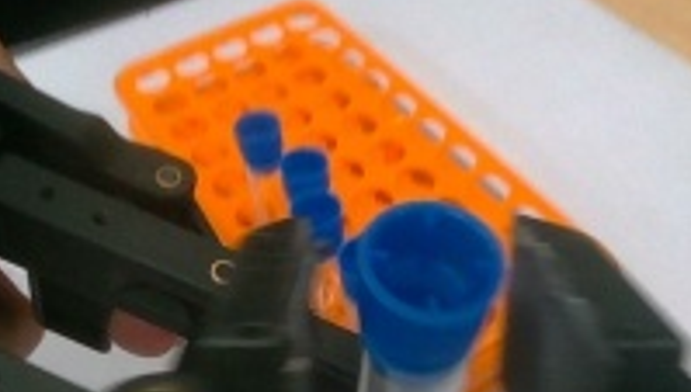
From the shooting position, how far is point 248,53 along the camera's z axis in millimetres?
403

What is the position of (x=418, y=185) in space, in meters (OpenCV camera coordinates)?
(0.032, -0.004, 0.336)

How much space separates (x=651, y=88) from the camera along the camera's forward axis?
443 millimetres

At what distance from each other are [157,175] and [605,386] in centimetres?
10.1

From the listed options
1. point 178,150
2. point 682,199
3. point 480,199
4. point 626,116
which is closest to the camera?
point 480,199

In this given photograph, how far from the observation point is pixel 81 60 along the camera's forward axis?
0.484m

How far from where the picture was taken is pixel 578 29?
485 mm

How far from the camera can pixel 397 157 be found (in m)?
0.351

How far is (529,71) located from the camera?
0.458 metres

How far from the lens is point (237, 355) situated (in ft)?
0.256

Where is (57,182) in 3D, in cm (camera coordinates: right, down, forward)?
(-5.4, -0.2, 14.0)

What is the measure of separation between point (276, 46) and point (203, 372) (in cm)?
34.2

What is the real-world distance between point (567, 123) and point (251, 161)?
230 millimetres

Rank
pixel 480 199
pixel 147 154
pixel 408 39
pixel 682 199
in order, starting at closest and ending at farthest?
pixel 147 154, pixel 480 199, pixel 682 199, pixel 408 39

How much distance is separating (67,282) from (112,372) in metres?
0.195

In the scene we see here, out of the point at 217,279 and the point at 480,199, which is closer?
the point at 217,279

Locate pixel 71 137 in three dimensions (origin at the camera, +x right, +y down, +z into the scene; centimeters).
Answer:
(-5.3, -1.1, 14.5)

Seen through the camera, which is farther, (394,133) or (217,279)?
(394,133)

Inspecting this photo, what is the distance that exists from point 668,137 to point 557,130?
0.193 feet

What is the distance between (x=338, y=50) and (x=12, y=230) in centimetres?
28.0

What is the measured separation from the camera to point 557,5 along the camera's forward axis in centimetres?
50.4

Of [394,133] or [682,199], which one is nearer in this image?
[394,133]

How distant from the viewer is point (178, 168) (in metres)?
0.151
